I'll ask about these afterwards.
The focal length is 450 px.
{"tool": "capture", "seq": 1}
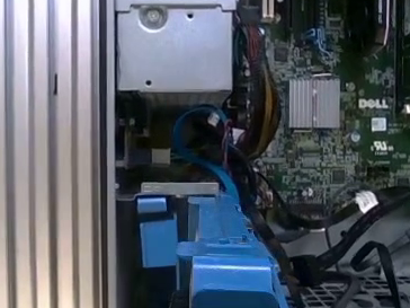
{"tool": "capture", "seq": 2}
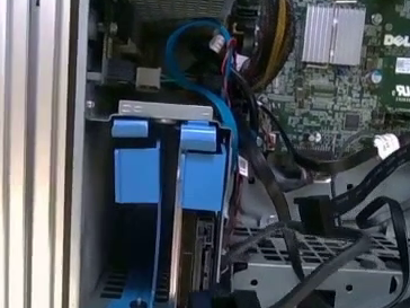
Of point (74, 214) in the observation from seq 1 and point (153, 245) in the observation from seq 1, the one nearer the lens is point (153, 245) in the observation from seq 1.
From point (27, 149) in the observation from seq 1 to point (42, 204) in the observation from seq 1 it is 5.3cm.
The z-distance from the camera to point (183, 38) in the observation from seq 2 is 27.3cm.
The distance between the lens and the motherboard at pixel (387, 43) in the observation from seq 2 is 34.4cm.
